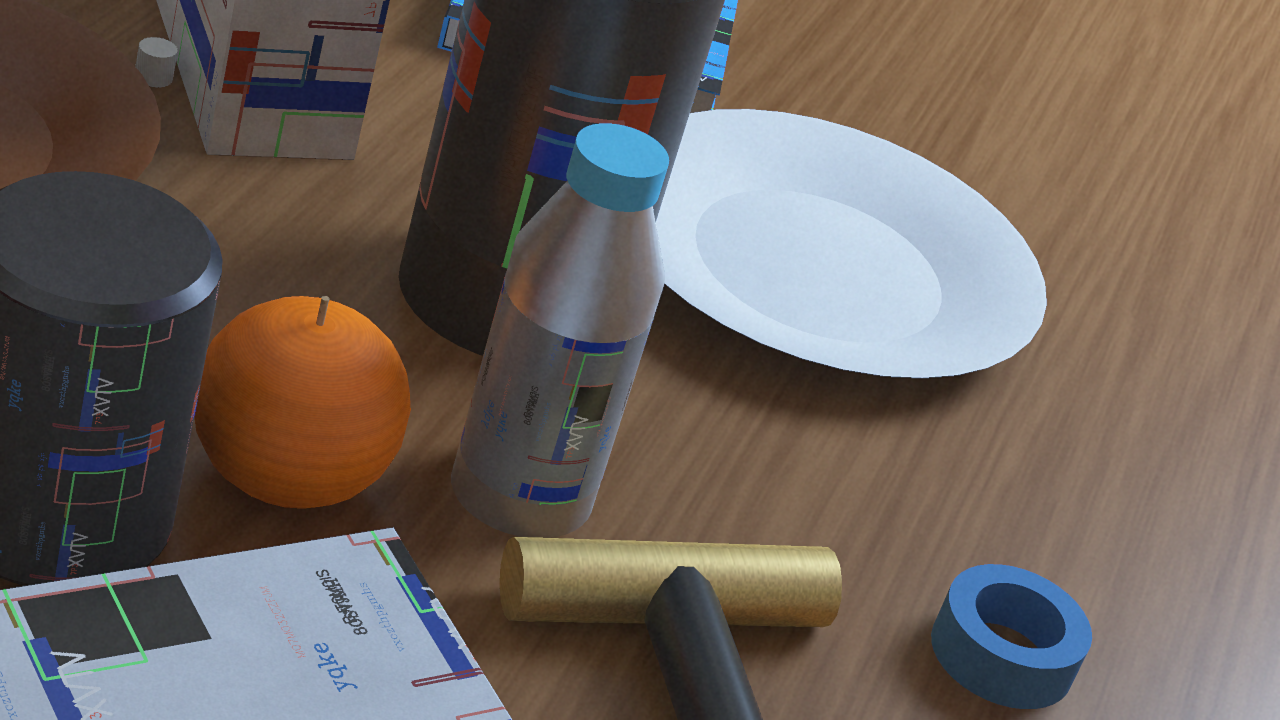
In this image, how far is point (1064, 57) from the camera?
4.053 feet

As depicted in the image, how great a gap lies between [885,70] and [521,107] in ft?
1.179

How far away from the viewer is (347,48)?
0.962m

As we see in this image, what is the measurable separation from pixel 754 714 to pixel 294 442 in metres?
0.166

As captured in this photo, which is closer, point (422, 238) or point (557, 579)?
point (557, 579)

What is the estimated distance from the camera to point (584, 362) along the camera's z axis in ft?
2.612

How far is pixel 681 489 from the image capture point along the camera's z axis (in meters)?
0.881

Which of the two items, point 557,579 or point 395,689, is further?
point 557,579

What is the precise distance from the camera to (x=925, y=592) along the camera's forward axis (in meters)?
0.870

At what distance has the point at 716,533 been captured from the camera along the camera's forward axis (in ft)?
2.843

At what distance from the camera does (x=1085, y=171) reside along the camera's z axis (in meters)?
1.146

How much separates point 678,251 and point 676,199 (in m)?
0.039

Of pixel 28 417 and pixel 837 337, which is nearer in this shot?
pixel 28 417

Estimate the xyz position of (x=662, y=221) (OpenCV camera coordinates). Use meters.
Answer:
(0.009, -0.055, 0.999)

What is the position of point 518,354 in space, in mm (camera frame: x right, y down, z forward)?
(-39, -2, 801)

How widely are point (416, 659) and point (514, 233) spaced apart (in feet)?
0.744

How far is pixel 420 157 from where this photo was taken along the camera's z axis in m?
1.011

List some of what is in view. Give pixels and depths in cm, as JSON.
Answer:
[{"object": "bottle", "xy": [566, 341], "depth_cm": 79.1}, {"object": "can", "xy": [97, 370], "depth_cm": 70.9}]
